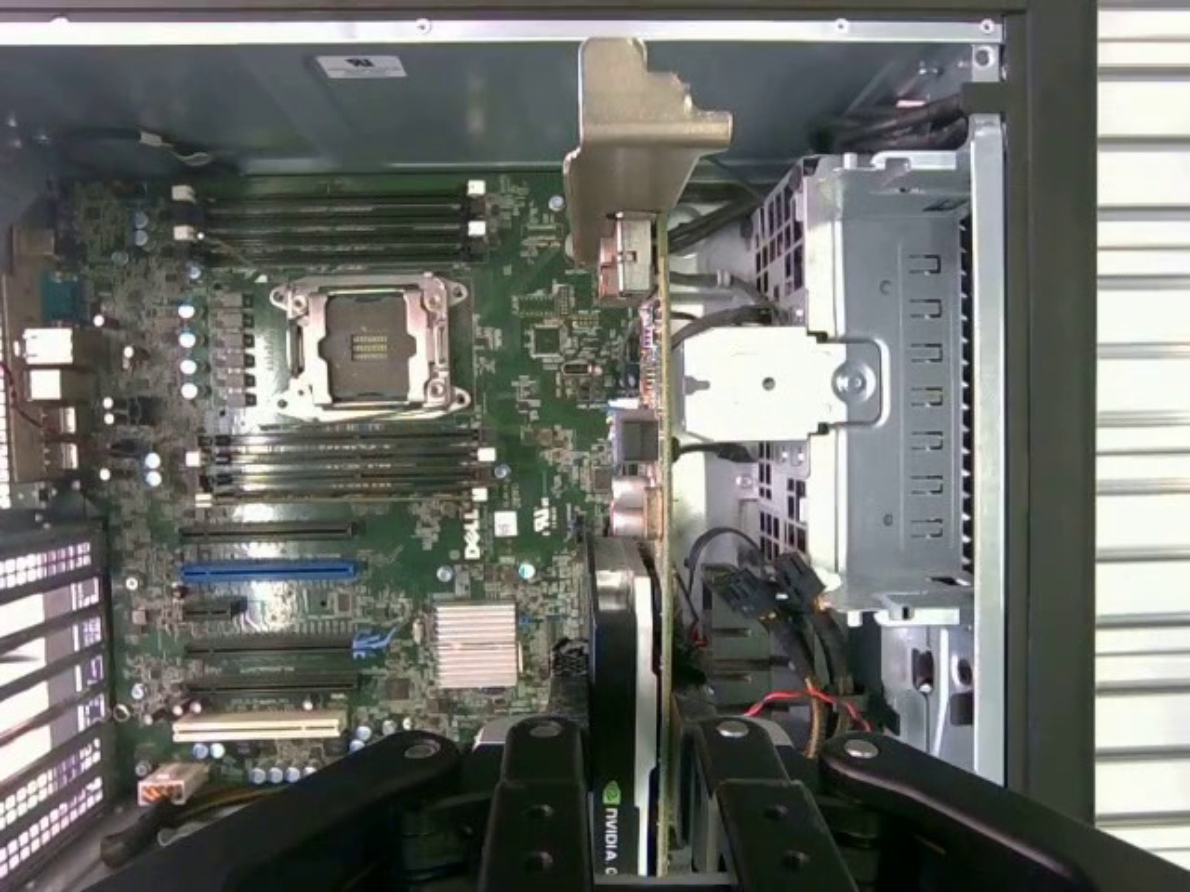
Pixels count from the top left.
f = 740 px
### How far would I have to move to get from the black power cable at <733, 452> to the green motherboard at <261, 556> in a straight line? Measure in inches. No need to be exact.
10 inches.

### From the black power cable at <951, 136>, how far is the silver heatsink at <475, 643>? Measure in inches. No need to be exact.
12 inches.

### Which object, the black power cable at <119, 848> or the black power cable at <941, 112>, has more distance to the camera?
The black power cable at <119, 848>.

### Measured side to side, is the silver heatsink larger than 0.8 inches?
Yes.

